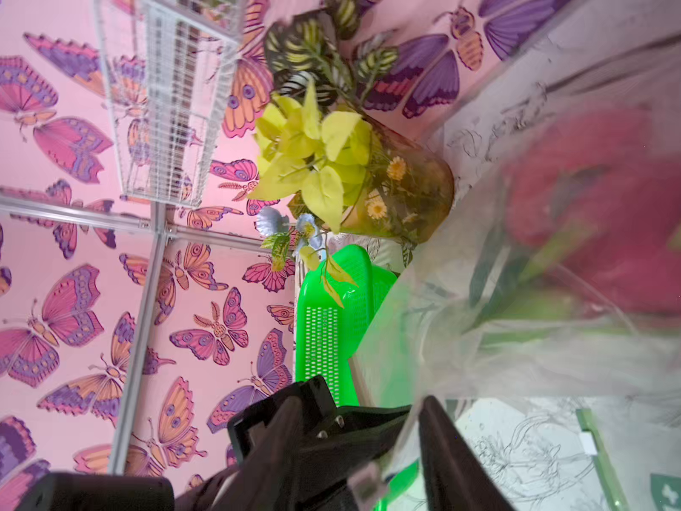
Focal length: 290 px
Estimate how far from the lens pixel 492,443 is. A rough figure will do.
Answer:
About 33 cm from the camera.
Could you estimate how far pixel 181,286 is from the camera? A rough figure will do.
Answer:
Maybe 88 cm.
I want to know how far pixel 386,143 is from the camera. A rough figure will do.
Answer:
Looks like 37 cm.
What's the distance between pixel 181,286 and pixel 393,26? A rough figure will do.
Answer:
Best guess: 82 cm.
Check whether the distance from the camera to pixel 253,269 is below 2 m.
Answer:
Yep
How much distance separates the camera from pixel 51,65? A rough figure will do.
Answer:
It's 43 cm away.
